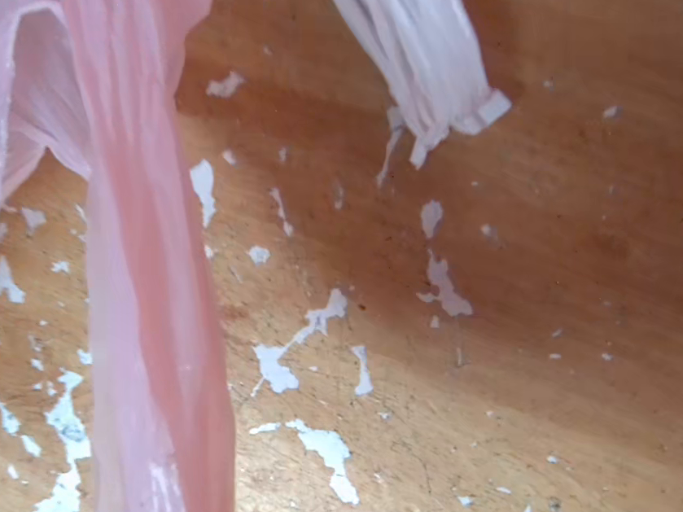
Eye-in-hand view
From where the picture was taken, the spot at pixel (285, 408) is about 177 mm away.
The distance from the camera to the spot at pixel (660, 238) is 177 mm.
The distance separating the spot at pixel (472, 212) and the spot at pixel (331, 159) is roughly 43 mm.
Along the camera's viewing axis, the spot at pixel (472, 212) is 176 mm out.
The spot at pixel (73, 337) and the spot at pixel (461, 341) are 128 mm apart.
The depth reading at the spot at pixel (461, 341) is 177 mm.
